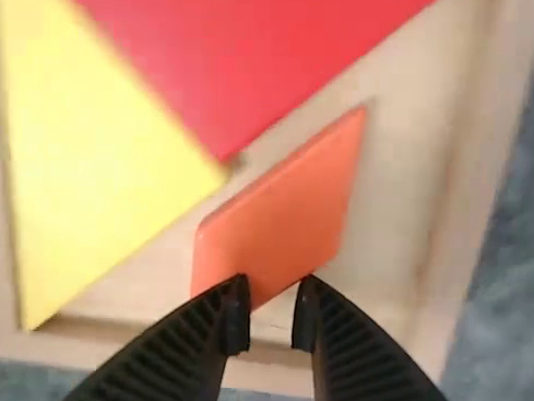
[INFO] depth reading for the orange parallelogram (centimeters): 12
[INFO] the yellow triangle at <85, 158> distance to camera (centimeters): 12
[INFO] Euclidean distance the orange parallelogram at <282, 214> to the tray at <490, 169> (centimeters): 5
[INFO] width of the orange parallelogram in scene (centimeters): 3
